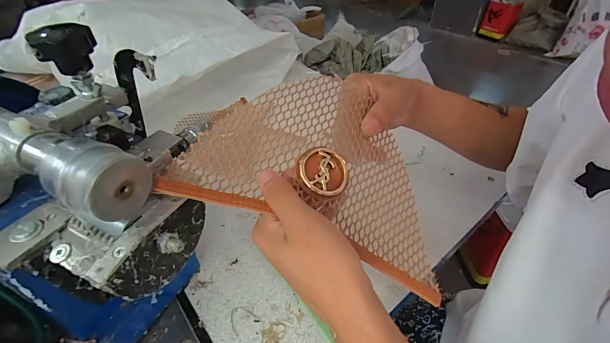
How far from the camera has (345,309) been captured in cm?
19.2

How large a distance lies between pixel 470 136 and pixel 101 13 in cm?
64.2

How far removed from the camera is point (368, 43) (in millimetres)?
1524

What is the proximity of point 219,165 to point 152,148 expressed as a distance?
61 mm

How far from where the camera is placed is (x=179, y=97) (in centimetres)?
64.8

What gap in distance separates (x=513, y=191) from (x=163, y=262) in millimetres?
403

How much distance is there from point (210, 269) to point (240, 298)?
0.059 m

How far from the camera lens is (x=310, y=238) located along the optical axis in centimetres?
20.1

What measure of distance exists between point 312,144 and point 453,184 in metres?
0.340

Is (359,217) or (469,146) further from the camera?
(469,146)

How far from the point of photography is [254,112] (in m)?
0.261

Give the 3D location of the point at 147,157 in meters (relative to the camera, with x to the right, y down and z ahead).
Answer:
(-0.124, -0.011, 0.240)

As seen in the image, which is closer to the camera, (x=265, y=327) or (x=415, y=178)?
(x=265, y=327)

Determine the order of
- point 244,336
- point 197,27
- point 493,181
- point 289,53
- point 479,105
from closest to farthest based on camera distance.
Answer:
1. point 244,336
2. point 479,105
3. point 493,181
4. point 197,27
5. point 289,53

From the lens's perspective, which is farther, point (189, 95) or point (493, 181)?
point (189, 95)

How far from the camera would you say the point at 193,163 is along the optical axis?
22.9 cm

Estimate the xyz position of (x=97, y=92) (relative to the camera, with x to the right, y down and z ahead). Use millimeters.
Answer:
(-159, -60, 233)

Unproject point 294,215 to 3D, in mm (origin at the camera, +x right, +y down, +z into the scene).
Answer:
(-7, 30, 208)

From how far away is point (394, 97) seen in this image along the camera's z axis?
11.70 inches

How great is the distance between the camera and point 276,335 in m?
0.331

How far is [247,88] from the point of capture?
0.741m

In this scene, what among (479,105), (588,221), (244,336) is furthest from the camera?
(479,105)
